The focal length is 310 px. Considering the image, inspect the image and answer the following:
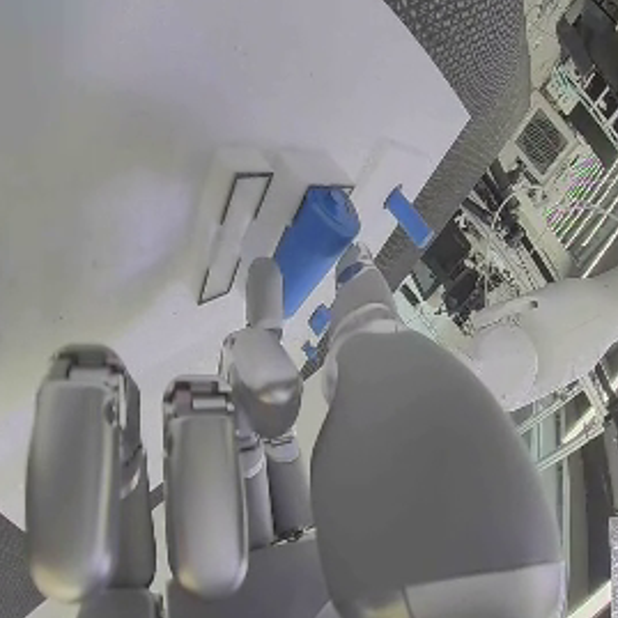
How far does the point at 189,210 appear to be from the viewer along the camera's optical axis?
11.1cm

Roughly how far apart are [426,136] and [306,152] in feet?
0.46

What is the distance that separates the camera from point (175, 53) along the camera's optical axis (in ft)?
0.23

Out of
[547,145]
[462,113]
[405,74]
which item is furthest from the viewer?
[547,145]

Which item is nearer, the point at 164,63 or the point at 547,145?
the point at 164,63

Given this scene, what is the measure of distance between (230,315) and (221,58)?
0.13 metres

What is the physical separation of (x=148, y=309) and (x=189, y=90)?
7.7 centimetres

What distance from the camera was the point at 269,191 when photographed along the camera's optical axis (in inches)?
4.87

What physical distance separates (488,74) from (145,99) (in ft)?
0.97

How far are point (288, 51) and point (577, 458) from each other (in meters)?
3.37

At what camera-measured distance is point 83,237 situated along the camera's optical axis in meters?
0.08

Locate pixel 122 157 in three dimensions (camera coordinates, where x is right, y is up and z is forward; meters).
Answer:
(-0.054, 0.036, 0.078)

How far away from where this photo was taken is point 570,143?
5.872ft

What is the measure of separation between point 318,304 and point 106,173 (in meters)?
0.25

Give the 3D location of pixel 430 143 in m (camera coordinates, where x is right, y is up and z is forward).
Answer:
(0.104, 0.118, 0.246)

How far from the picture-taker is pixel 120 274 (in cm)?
10.3

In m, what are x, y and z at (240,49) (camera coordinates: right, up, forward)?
(-0.022, 0.064, 0.084)

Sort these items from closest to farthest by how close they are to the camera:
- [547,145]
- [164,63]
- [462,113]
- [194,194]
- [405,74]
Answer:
[164,63] < [194,194] < [405,74] < [462,113] < [547,145]

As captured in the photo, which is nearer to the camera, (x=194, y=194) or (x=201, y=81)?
(x=201, y=81)

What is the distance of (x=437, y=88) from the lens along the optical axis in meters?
0.19

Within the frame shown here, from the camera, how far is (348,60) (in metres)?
0.12

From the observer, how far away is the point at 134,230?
0.10 metres

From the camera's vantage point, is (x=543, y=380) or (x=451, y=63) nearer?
(x=451, y=63)
